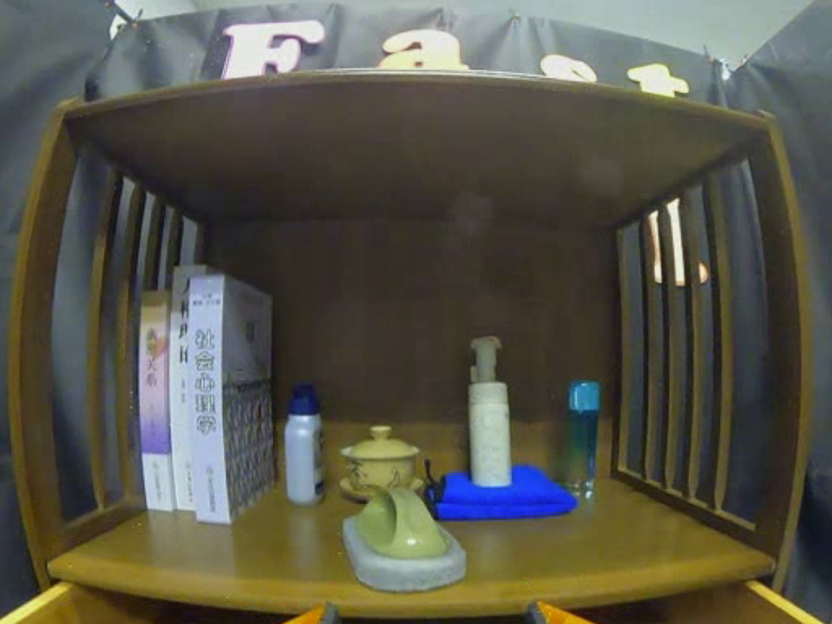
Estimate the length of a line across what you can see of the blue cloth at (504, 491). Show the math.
Actual size ≈ 12.2 cm
Opposite edges: (442, 495), (565, 489)
Apparent size = √((565 − 442)² + (495 − 489)²) = 123 px
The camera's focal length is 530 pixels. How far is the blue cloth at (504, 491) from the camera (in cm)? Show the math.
Depth = focal length × actual size / apparent size = 530 × 12.2 / 123 = 52.6 cm
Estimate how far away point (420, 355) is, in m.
0.65
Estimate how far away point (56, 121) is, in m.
0.28
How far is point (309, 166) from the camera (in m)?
0.45
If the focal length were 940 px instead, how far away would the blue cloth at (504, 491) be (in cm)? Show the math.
Depth = focal length × actual size / apparent size = 940 × 12.2 / 123 = 93.2 cm
